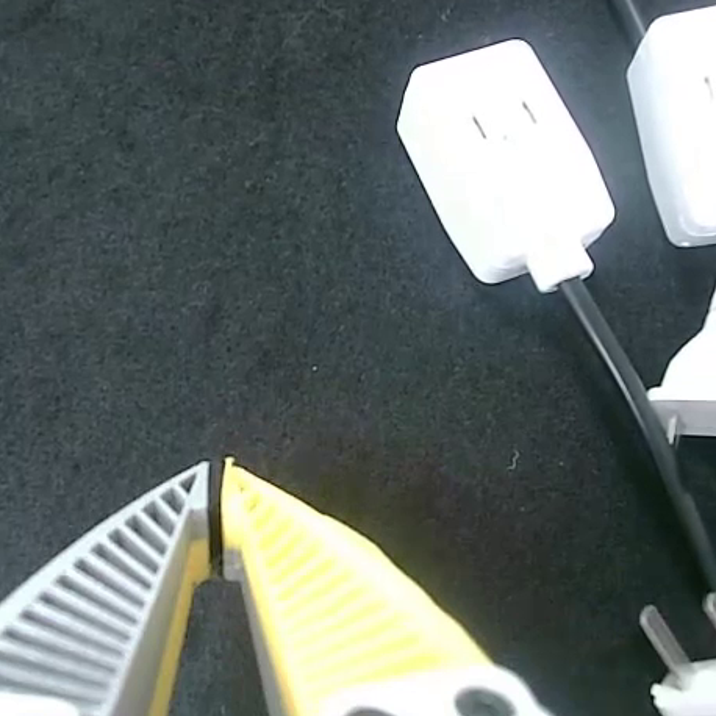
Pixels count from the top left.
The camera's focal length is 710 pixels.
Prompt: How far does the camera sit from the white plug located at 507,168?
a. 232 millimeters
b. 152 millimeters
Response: b. 152 millimeters

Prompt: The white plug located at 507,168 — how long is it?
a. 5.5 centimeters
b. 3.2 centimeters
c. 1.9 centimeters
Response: a. 5.5 centimeters

